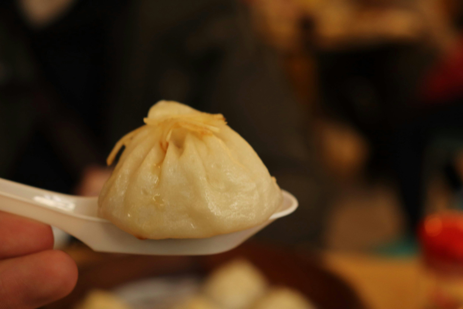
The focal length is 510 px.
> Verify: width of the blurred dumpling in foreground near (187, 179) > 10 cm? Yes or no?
no
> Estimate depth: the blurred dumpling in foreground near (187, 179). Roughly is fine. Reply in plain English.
The depth of the blurred dumpling in foreground near (187, 179) is 15 cm.
